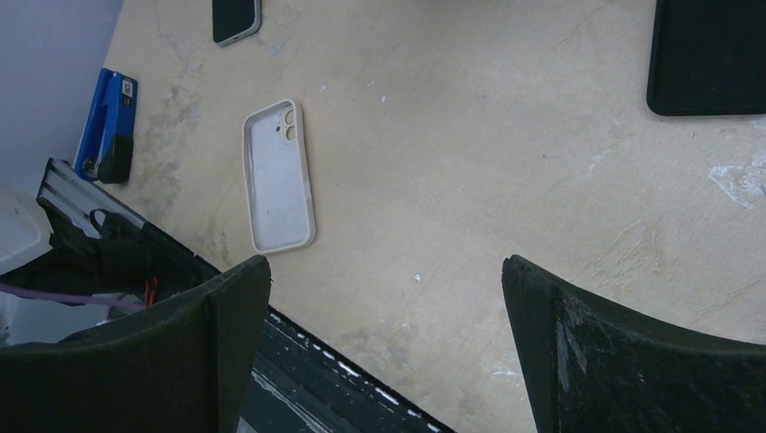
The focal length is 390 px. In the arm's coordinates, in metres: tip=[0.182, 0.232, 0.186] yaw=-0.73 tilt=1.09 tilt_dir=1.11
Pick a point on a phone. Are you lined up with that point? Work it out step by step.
Phone: pixel (232, 29)
Where the gripper would land if it went straight down: (492, 267)
Offset right in the image ≈ -0.279 m
Offset up in the image ≈ 0.273 m
Image right, in the arm's axes = (cos(yaw), sin(yaw)) = (cos(-0.73), sin(-0.73)) = (0.745, -0.667)
Image up, in the arm's axes = (-sin(yaw), cos(yaw)) = (0.667, 0.745)
Move = offset right × image right + offset up × image up = -0.279 × (0.745, -0.667) + 0.273 × (0.667, 0.745) = (-0.026, 0.389) m
Goal = tip + move = (0.182, 0.232) + (-0.026, 0.389) = (0.156, 0.621) m
Distance to move = √((-0.026)² + 0.389²) = 0.390 m
Lined up (within 0.02 m)? 0.390 ≥ 0.02, so no
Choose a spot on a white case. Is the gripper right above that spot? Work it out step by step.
White case: pixel (280, 207)
Where the gripper would land if it went straight down: (492, 267)
Offset right in the image ≈ -0.211 m
Offset up in the image ≈ 0.063 m
Image right, in the arm's axes = (cos(yaw), sin(yaw)) = (cos(-0.73), sin(-0.73)) = (0.745, -0.667)
Image up, in the arm's axes = (-sin(yaw), cos(yaw)) = (0.667, 0.745)
Move = offset right × image right + offset up × image up = -0.211 × (0.745, -0.667) + 0.063 × (0.667, 0.745) = (-0.115, 0.188) m
Goal = tip + move = (0.182, 0.232) + (-0.115, 0.188) = (0.067, 0.420) m
Distance to move = √((-0.115)² + 0.188²) = 0.220 m
Lined up (within 0.02 m)? 0.220 ≥ 0.02, so no
